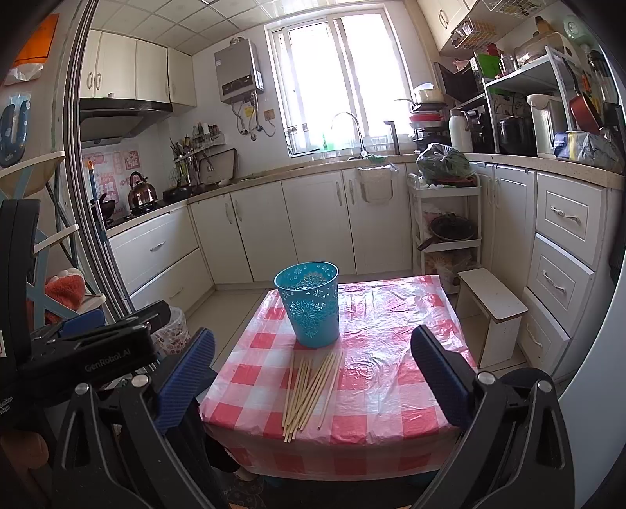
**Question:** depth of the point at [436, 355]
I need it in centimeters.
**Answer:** 8.8

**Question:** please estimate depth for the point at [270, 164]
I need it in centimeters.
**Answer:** 188.1

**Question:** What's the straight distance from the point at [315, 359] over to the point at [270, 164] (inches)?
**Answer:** 69.8

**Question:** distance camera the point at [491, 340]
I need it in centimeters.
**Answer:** 68.6

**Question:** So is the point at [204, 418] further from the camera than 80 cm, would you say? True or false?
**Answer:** false

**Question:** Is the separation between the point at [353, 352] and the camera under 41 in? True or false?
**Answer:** true

